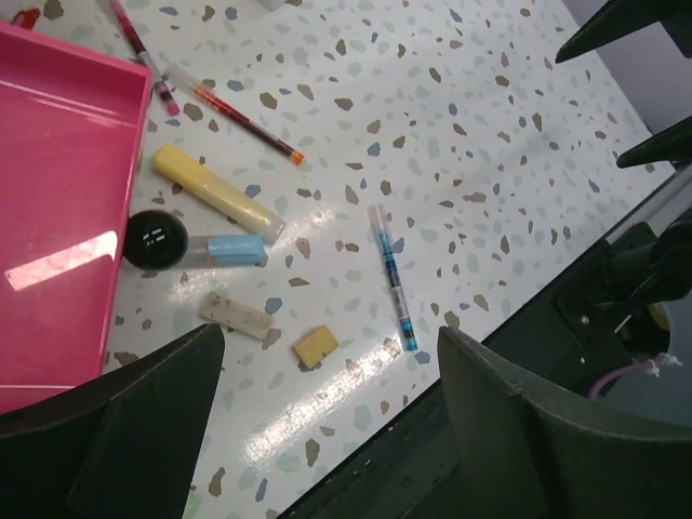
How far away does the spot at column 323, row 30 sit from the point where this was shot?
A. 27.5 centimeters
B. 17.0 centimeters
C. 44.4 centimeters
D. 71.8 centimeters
C
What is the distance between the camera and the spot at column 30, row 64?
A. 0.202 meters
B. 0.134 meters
A
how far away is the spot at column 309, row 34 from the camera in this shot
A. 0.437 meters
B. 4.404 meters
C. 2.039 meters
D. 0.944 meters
A
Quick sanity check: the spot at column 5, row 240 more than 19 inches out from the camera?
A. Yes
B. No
B
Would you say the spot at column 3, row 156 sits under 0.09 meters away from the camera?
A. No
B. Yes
A
